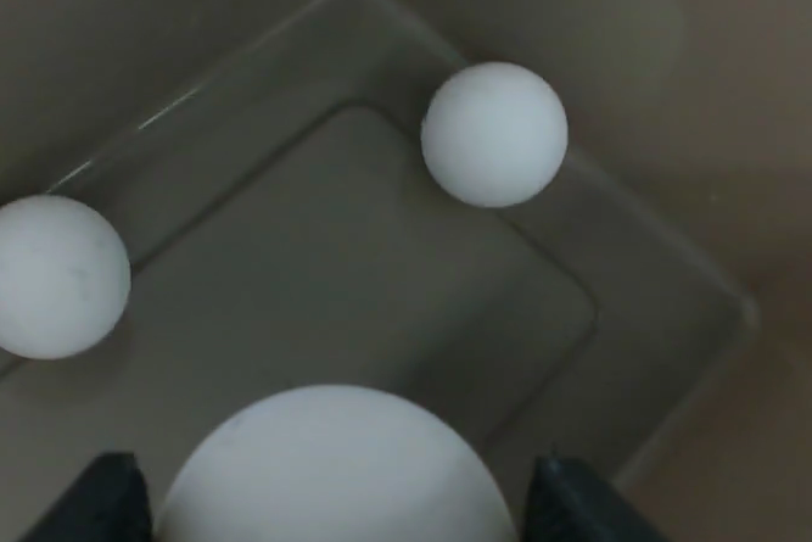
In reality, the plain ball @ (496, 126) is 4.1 centimetres wide.
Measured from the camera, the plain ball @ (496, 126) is 30.3 centimetres away.
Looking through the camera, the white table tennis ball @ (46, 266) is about 26.6 centimetres away.
